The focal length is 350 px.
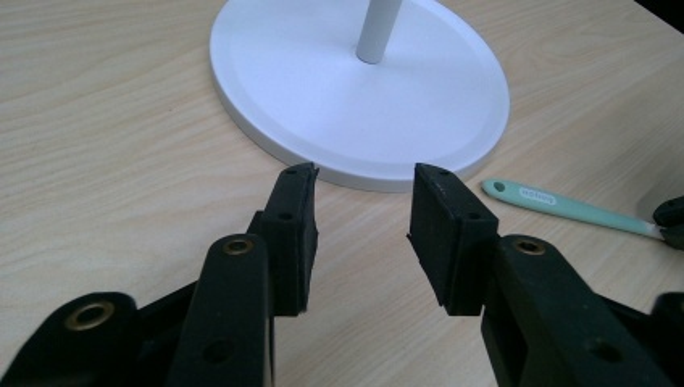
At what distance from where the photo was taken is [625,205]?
9.24 inches

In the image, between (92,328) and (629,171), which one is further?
(629,171)

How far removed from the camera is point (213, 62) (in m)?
0.211

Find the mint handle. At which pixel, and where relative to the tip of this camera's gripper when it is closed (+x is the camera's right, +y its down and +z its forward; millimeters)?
(565,207), offset (127, 6, 102)

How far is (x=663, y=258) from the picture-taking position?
21.7cm

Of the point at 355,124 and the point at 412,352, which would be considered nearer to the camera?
the point at 412,352

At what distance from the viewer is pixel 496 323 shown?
7.5 cm

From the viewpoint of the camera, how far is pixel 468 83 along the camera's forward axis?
25.1 cm

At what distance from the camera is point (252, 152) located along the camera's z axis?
0.197m

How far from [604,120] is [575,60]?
0.073m

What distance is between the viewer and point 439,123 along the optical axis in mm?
224

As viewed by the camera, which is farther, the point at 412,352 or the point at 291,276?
the point at 412,352

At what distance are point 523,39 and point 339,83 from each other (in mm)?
204

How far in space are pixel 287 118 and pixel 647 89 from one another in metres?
0.334

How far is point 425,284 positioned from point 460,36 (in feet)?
0.680

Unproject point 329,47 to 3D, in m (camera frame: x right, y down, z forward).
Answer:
(-0.008, -0.101, 0.241)

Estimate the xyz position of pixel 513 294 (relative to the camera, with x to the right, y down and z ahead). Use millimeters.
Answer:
(33, 19, 66)

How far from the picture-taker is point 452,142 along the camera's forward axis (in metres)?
0.218
